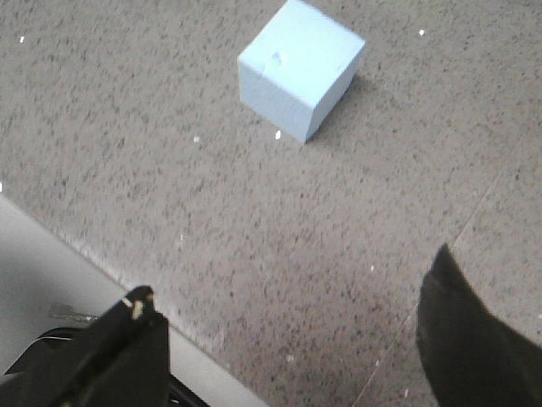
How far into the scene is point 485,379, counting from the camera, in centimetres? 8.2
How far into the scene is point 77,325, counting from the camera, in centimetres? 117.6
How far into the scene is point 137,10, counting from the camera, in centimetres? 36.4
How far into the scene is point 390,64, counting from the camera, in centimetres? 36.1
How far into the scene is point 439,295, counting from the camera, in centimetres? 10.2
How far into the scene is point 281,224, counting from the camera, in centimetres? 32.2
